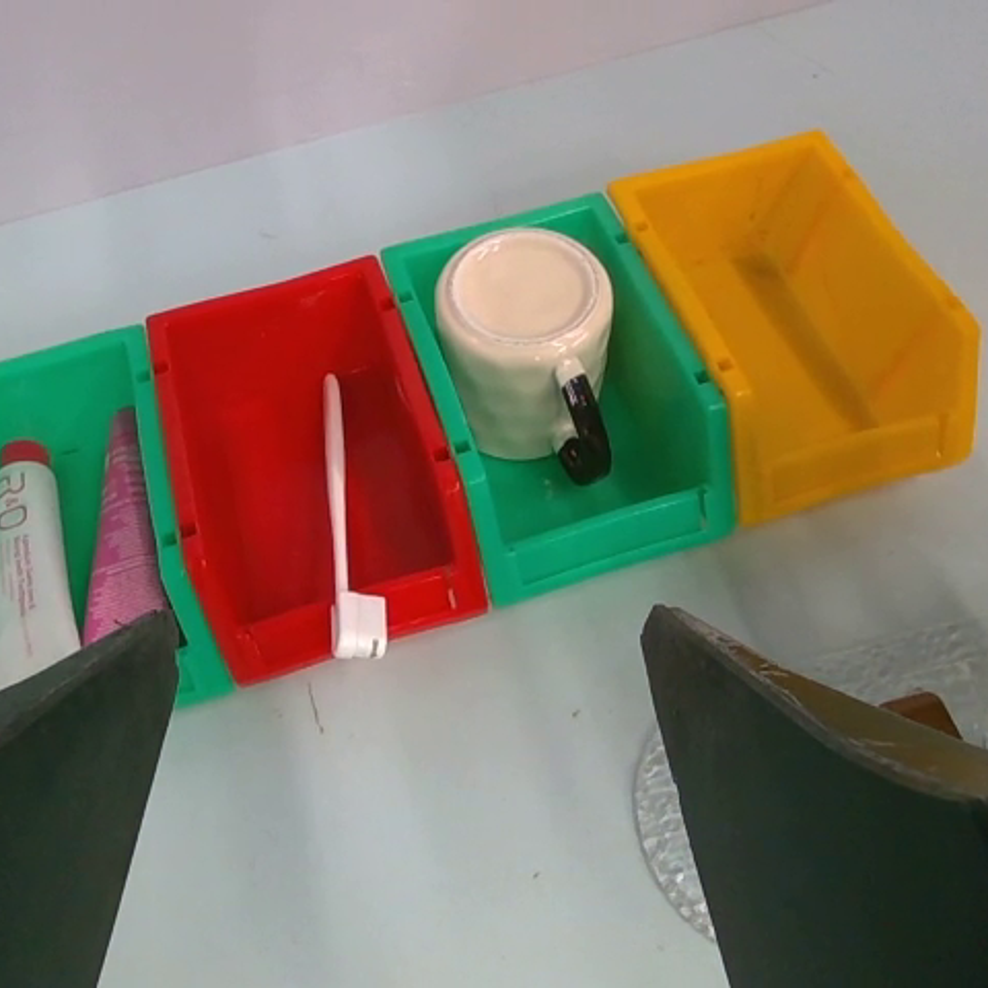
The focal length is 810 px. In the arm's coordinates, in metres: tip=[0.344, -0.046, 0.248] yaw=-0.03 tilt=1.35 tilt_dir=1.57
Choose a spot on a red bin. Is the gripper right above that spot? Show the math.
Red bin: pixel (402, 484)
Where the gripper would land: (479, 780)
Error right in the image ≈ -0.037 m
Error up in the image ≈ 0.154 m
Image right, in the arm's axes = (cos(yaw), sin(yaw)) = (cos(-0.03), sin(-0.03)) = (1.000, -0.030)
Image up, in the arm's axes = (-sin(yaw), cos(yaw)) = (0.030, 1.000)
Move = error right · image right + error up · image up = -0.037 · (1.000, -0.030) + 0.154 · (0.030, 1.000) = (-0.032, 0.155) m
Target = tip + move = (0.344, -0.046) + (-0.032, 0.155) = (0.312, 0.109) m
Distance to move = √((-0.032)² + 0.155²) = 0.158 m
Lined up (within 0.02 m)? 0.158 ≥ 0.02, so no
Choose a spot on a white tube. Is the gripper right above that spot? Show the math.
White tube: pixel (17, 567)
Where the gripper would land: (479, 780)
Error right in the image ≈ -0.217 m
Error up in the image ≈ 0.095 m
Image right, in the arm's axes = (cos(yaw), sin(yaw)) = (cos(-0.03), sin(-0.03)) = (1.000, -0.030)
Image up, in the arm's axes = (-sin(yaw), cos(yaw)) = (0.030, 1.000)
Move = error right · image right + error up · image up = -0.217 · (1.000, -0.030) + 0.095 · (0.030, 1.000) = (-0.214, 0.102) m
Target = tip + move = (0.344, -0.046) + (-0.214, 0.102) = (0.130, 0.056) m
Distance to move = √((-0.214)² + 0.102²) = 0.237 m
Lined up (within 0.02 m)? 0.237 ≥ 0.02, so no
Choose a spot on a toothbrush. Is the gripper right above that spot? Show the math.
Toothbrush: pixel (332, 497)
Where the gripper would land: (479, 780)
Error right in the image ≈ -0.066 m
Error up in the image ≈ 0.130 m
Image right, in the arm's axes = (cos(yaw), sin(yaw)) = (cos(-0.03), sin(-0.03)) = (1.000, -0.030)
Image up, in the arm's axes = (-sin(yaw), cos(yaw)) = (0.030, 1.000)
Move = error right · image right + error up · image up = -0.066 · (1.000, -0.030) + 0.130 · (0.030, 1.000) = (-0.062, 0.132) m
Target = tip + move = (0.344, -0.046) + (-0.062, 0.132) = (0.282, 0.086) m
Distance to move = √((-0.062)² + 0.132²) = 0.146 m
Lined up (within 0.02 m)? 0.146 ≥ 0.02, so no
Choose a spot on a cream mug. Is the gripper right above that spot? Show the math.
Cream mug: pixel (521, 340)
Where the gripper would land: (479, 780)
Error right in the image ≈ 0.030 m
Error up in the image ≈ 0.178 m
Image right, in the arm's axes = (cos(yaw), sin(yaw)) = (cos(-0.03), sin(-0.03)) = (1.000, -0.030)
Image up, in the arm's axes = (-sin(yaw), cos(yaw)) = (0.030, 1.000)
Move = error right · image right + error up · image up = 0.030 · (1.000, -0.030) + 0.178 · (0.030, 1.000) = (0.035, 0.177) m
Target = tip + move = (0.344, -0.046) + (0.035, 0.177) = (0.379, 0.131) m
Distance to move = √(0.035² + 0.177²) = 0.180 m
Lined up (within 0.02 m)? 0.180 ≥ 0.02, so no
